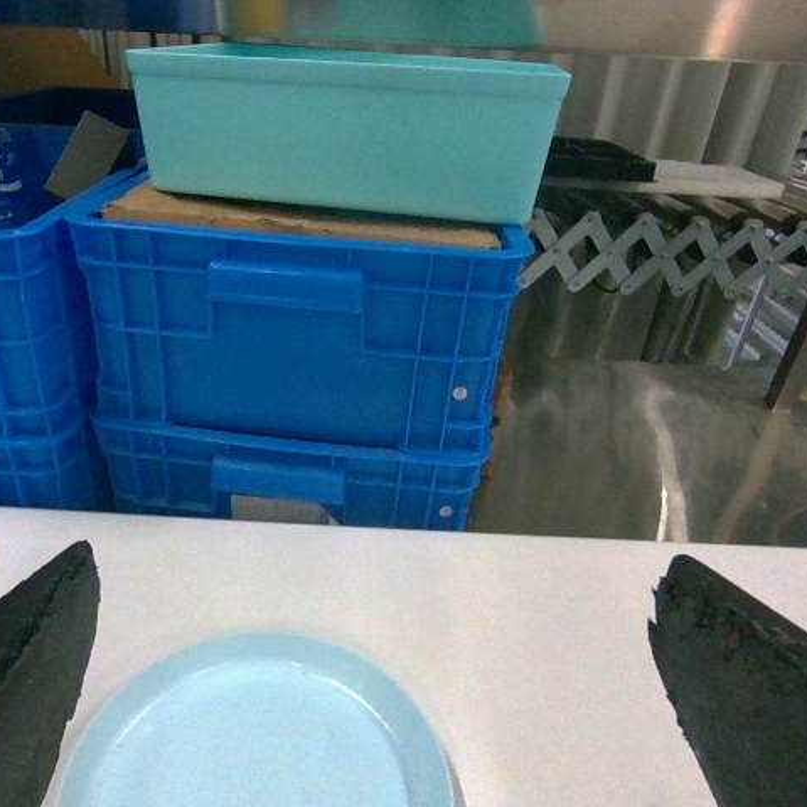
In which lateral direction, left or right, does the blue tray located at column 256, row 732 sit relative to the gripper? left
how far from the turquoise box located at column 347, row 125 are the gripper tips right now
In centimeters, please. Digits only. 44.3
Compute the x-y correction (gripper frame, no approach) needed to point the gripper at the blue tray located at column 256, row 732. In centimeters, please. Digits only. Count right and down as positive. [-4.2, 25.4]
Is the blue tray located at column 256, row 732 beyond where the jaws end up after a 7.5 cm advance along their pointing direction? Yes
